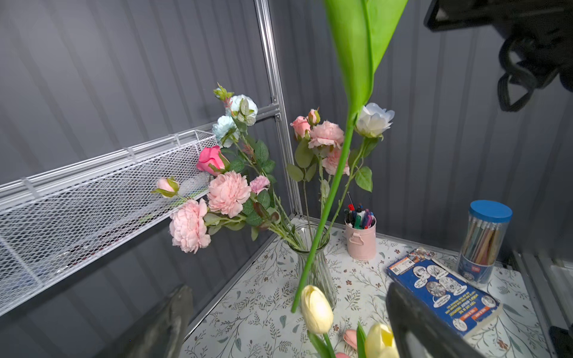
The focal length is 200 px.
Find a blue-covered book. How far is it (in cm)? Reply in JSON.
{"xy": [464, 306], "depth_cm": 44.7}
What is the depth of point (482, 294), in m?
0.457
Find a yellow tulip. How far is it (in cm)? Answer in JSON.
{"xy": [315, 307], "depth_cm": 20.9}
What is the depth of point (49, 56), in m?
0.321
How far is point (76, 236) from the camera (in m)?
0.306
